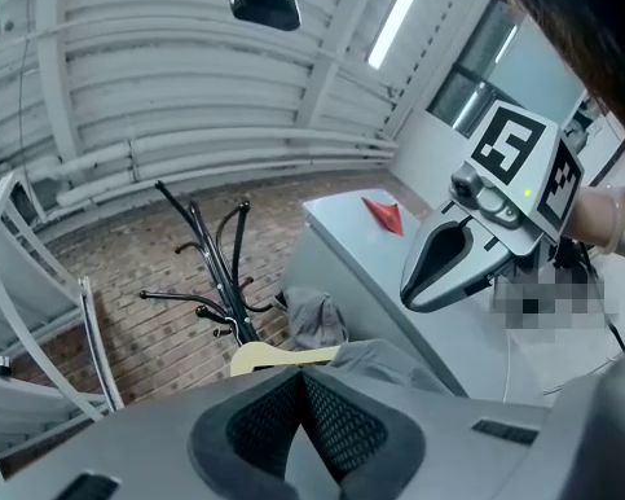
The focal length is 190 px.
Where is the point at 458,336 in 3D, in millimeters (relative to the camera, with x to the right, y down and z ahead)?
(417, 231, 452)

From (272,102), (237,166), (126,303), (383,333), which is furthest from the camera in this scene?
(272,102)

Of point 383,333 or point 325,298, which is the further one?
point 383,333

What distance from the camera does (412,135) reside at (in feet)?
9.351

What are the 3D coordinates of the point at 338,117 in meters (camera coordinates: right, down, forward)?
(0.343, -1.682, 2.264)

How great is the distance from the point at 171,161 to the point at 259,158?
689 millimetres

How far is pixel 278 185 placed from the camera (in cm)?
179.2

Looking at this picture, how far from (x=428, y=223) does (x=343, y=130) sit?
2875 millimetres

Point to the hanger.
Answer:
(269, 355)

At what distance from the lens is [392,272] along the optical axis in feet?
1.659

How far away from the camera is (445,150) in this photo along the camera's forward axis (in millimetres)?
2587

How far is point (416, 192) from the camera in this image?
3140 mm

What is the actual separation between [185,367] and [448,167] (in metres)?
3.766

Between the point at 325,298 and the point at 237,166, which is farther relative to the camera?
the point at 237,166

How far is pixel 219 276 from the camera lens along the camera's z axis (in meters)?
0.440

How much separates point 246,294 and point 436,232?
0.956 meters

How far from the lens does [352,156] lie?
251.3 cm

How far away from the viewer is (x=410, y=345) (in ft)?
1.402
